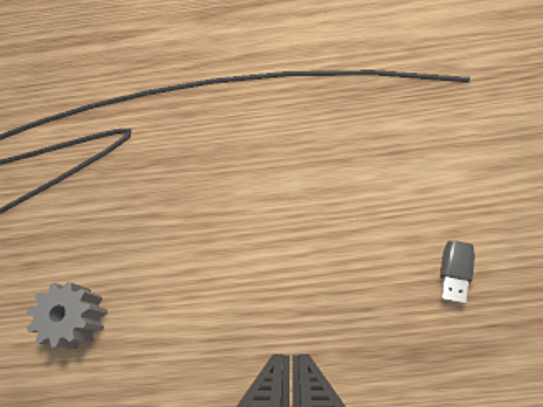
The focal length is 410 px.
Input: Which of the spot at pixel 139,38 and the gear at 75,318 is at the greater distance from the camera? Answer in JSON.
Output: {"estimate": "spot at pixel 139,38"}
Input: Depth check: which is nearer the camera, the spot at pixel 419,396 or the spot at pixel 168,143? Answer in JSON.
Output: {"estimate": "spot at pixel 419,396"}
Input: Tell me the distance between the camera and the plug at 457,270. Answer in inches. Answer in JSON.
Output: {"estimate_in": 8.1}
Input: Checking: how far is the spot at pixel 326,255 from my camera right now? Answer in inches. Answer in JSON.
Output: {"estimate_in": 9.0}
